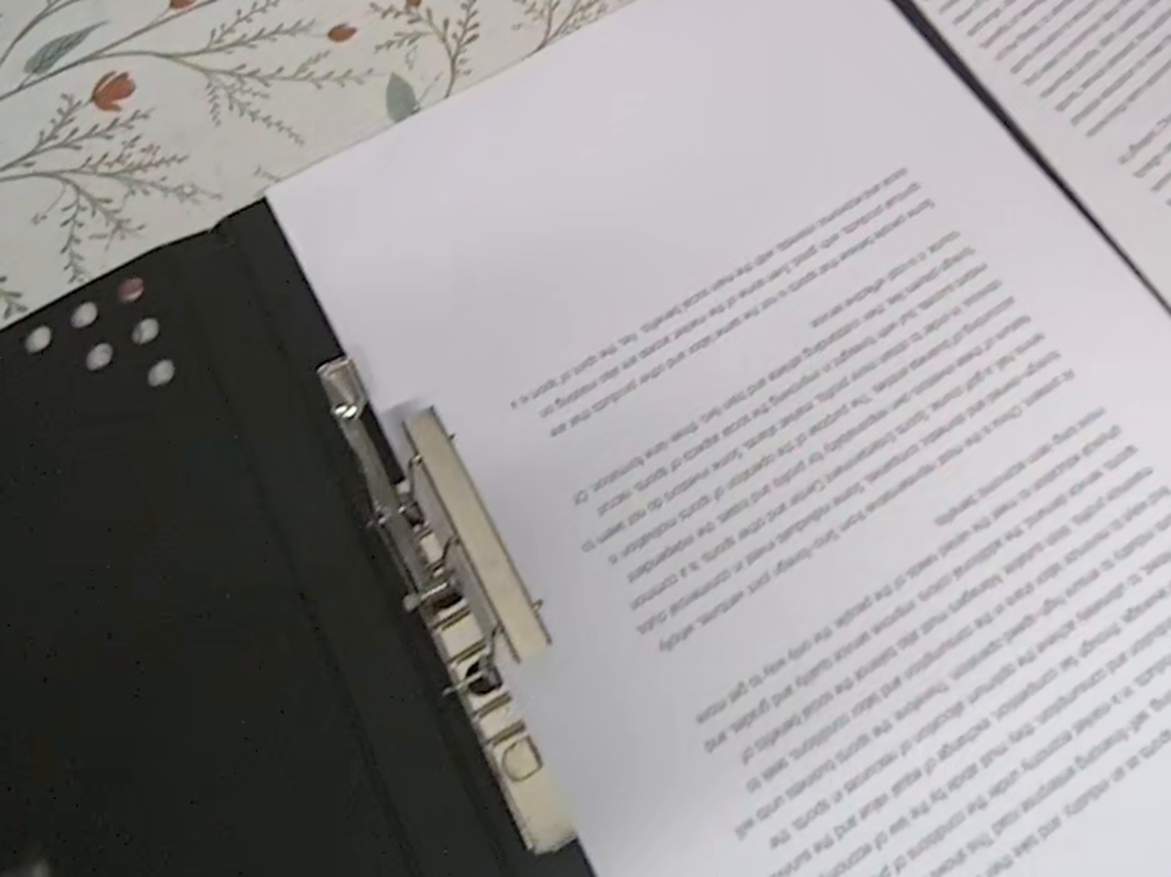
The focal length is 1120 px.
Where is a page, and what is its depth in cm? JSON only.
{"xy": [982, 650], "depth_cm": 29.1}
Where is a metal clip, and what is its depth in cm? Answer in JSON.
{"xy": [429, 512], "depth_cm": 31.0}
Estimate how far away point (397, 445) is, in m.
0.32
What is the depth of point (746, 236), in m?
0.35
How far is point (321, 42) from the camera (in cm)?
39.1
